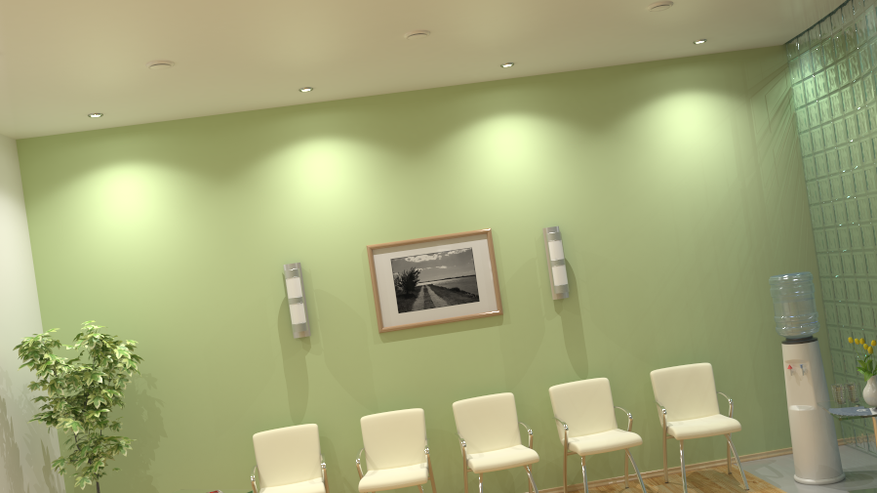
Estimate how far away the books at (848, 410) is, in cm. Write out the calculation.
Endpoints: (829, 412), (867, 410)
Actual span ≈ 24.5 cm
Span in pixels = √((867 - 829)² + (412 - 410)²) = 38 px
Focal length ≈ 870 px
Depth = focal length · actual span / span in pixels = 870 · 24.5 / 38 = 560.9 cm
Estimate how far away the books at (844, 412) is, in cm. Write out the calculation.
Endpoints: (830, 412), (856, 411)
Actual span ≈ 16.7 cm
Span in pixels = √((856 - 830)² + (412 - 411)²) = 26 px
Depth = focal length · actual span / span in pixels = 870 · 16.7 / 26 = 558.8 cm
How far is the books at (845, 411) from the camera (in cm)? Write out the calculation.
Endpoints: (828, 410), (861, 410)
Actual span ≈ 21.5 cm
Span in pixels = 861 - 828 = 33 px
Depth = focal length · actual span / span in pixels = 870 · 21.5 / 33 = 566.8 cm
